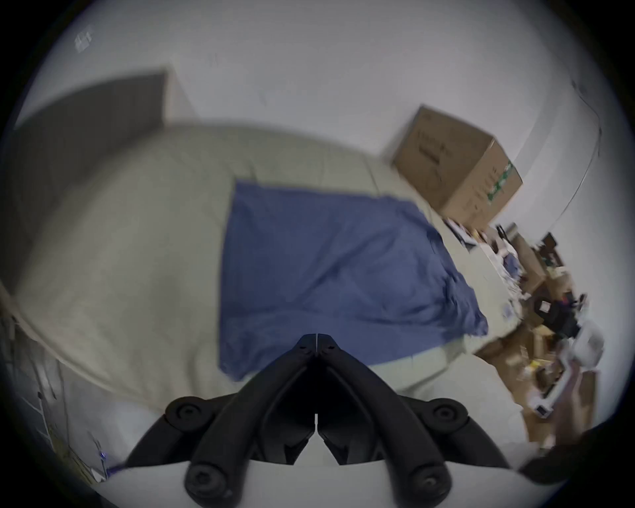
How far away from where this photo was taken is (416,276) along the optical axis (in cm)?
38.8

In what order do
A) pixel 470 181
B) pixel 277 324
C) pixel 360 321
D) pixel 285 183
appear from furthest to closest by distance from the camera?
pixel 470 181
pixel 285 183
pixel 360 321
pixel 277 324

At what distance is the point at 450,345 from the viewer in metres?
0.305

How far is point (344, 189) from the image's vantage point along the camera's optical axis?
1.799 ft

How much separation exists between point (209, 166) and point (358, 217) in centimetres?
43.8

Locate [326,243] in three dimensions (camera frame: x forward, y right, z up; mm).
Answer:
(365, 17, 22)

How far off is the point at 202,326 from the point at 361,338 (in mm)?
228

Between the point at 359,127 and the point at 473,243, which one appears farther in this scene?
the point at 359,127

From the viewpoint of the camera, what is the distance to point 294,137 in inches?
31.69

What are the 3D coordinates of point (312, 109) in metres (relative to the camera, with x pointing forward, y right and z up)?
(0.863, -0.031, 0.826)

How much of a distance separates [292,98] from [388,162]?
702 millimetres

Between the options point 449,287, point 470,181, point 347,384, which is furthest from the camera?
point 470,181

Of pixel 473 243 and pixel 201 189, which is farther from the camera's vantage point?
pixel 473 243

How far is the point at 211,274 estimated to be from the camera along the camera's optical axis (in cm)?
25.2

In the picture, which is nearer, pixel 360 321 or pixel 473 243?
pixel 360 321

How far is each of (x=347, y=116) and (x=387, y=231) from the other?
883 mm

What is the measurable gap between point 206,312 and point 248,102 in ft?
3.598

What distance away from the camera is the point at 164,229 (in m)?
0.268

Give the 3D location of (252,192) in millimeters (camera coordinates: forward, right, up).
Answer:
(402, -152, 144)

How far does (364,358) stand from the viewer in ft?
0.803

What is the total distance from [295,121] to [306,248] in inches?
37.48

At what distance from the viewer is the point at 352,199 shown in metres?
0.504

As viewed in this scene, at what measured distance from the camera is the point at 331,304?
284mm
